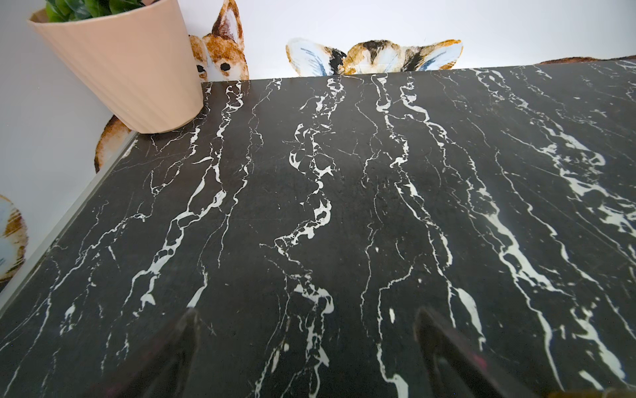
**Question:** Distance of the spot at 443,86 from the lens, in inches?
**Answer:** 12.6 inches

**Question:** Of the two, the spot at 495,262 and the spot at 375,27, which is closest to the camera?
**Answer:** the spot at 495,262

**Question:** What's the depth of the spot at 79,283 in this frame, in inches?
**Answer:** 6.9 inches

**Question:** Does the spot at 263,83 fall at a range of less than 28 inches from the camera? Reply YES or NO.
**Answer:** YES

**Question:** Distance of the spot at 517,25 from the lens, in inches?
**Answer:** 13.4 inches

